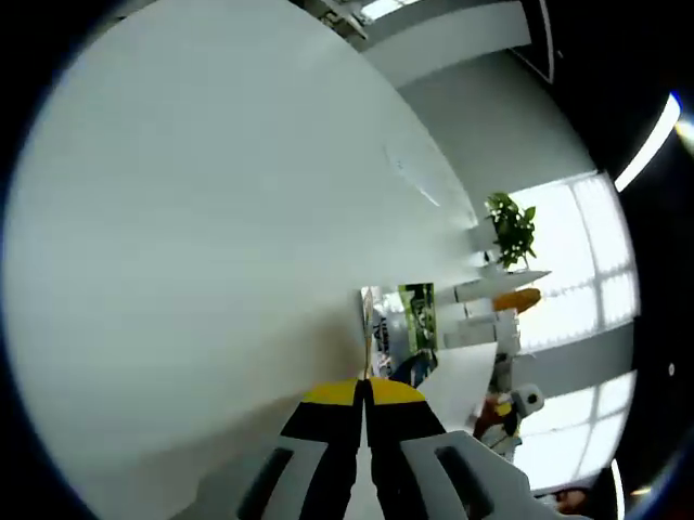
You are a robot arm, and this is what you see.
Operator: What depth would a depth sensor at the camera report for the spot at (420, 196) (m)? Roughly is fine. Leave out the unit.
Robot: 0.4
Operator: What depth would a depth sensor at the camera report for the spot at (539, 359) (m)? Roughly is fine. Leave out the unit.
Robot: 1.7
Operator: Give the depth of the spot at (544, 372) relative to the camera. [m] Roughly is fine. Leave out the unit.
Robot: 1.7
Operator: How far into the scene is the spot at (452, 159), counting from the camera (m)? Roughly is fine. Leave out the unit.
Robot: 2.3
